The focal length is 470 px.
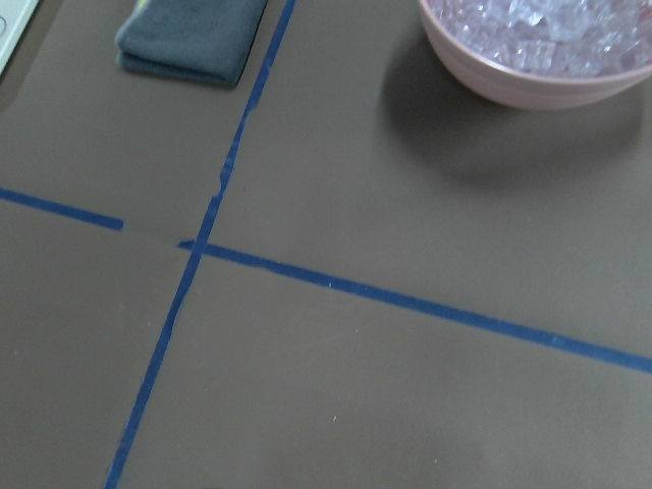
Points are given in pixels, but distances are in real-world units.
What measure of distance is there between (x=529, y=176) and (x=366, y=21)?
0.588 feet

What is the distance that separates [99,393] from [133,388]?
0.086 feet

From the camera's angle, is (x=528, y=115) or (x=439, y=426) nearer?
(x=439, y=426)

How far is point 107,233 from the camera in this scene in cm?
36.4

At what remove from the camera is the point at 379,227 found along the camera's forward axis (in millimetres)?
341

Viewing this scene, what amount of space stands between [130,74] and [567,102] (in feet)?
1.109

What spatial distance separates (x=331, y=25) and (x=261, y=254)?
19.7 centimetres

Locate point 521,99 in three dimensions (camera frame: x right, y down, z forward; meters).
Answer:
(0.128, -0.095, 0.312)

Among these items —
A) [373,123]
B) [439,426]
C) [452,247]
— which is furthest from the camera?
[373,123]

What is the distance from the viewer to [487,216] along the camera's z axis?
33.4cm

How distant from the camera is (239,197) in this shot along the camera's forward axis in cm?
35.8

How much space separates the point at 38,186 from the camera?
381mm

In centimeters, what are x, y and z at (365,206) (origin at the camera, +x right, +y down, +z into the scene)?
(2.8, -2.7, 34.6)

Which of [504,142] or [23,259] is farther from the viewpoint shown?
[23,259]

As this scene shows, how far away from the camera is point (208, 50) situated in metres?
0.384

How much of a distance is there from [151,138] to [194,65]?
0.069 meters

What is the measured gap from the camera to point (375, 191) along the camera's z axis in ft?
1.140

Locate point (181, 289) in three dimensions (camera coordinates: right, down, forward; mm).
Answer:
(-107, 34, 346)

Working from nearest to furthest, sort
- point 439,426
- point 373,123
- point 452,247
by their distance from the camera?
point 439,426 → point 452,247 → point 373,123

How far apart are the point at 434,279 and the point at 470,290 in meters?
0.025

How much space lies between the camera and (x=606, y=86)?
0.286 m

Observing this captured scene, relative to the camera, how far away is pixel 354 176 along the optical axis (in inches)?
13.85
